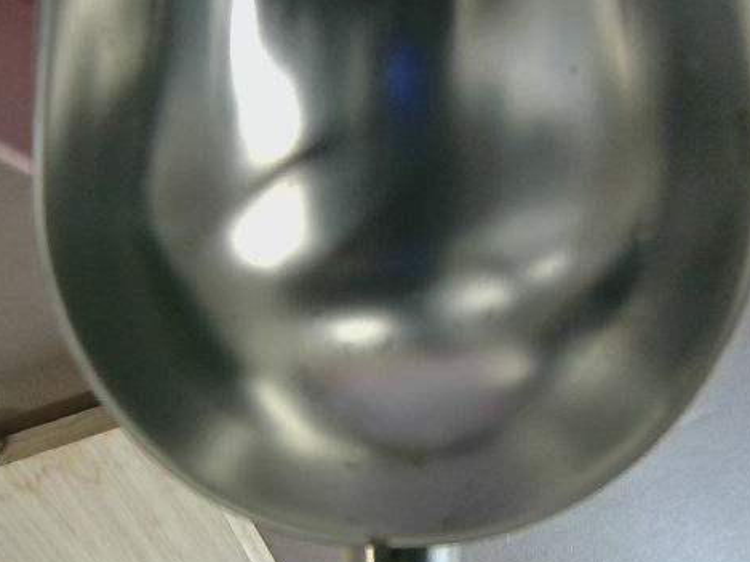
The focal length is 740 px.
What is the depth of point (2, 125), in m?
0.120
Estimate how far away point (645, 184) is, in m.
0.107
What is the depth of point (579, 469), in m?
0.104
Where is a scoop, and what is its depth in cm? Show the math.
Position in the image: (400, 194)
Endpoints: (61, 302), (739, 302)
Apparent size = 739 - 61 = 678 px
True size ≈ 10.2 cm
Distance from the camera = focal length × true size / apparent size = 740 × 10.2 / 678 = 11.1 cm
